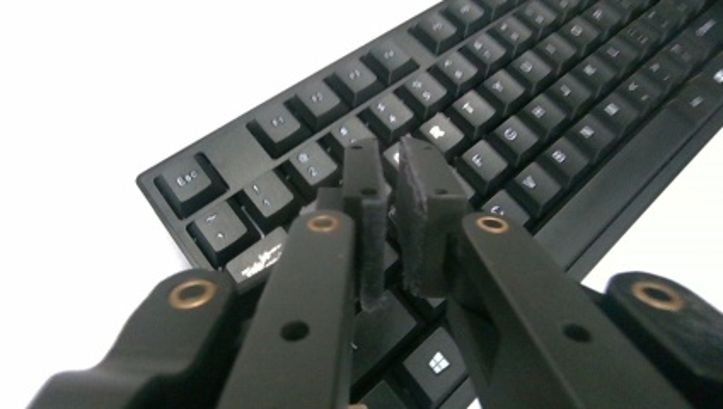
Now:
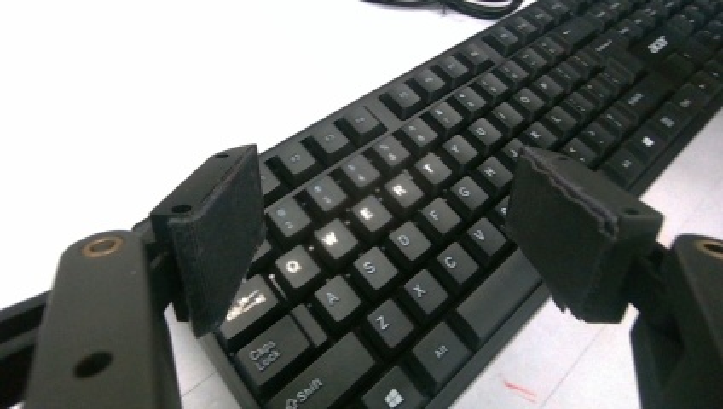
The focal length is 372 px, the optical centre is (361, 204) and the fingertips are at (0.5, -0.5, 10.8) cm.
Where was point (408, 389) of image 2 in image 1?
[454, 352]
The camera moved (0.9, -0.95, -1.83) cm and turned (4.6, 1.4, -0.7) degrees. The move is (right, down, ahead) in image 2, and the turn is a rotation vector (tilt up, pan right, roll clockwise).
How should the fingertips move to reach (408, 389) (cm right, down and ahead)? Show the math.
Match in image 1: (454, 352)
Lens distortion: small
With the camera's turn undone = (454, 352) rotated by (-4.6, -1.4, 0.7) degrees = (446, 388)
Parallax in x = 446 - 408 = 38 px
Pixels from centre = 446 - 361 = 85 px
Depth = (focal length * move right - pixels from centre * move ahead) / parallax = (372 * 0.9 - 85 * (-1.83)) / 38 = (334.8 - (-155.55)) / 38 = 490.35 / 38 = 12.9 cm
Right of the camera = (x - centre x) * depth / focal length = (408 - 361) * 12.9 / 372 = 1.6 cm
Down from the camera = (y - centre y) * depth / focal length = (389 - 204) * 12.9 / 372 = 6.4 cm
Offset = (right, down, depth) - fingertips = (1.6, 6.4, 12.9) - (0.5, -0.5, 10.8) = (1.1, 6.9, 2.1) cm
Between the fingers? no
